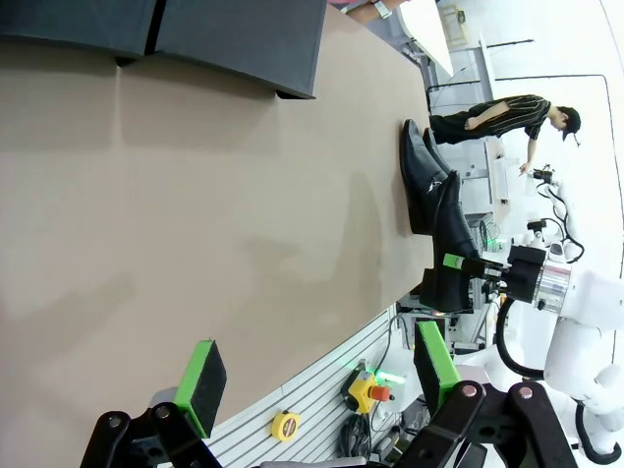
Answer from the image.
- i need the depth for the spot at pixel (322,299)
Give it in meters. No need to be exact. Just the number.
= 0.52
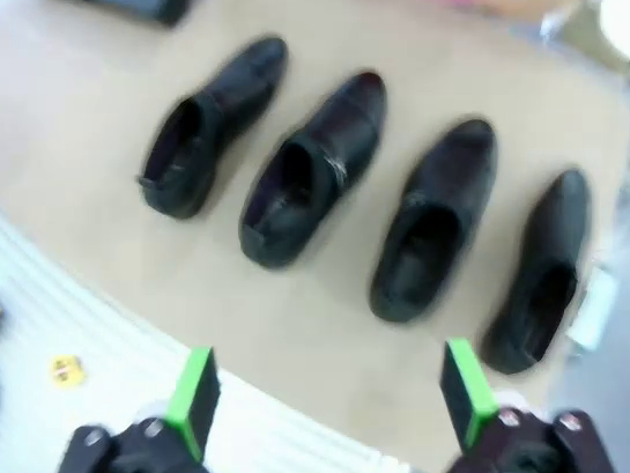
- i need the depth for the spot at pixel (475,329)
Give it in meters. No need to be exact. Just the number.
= 0.45
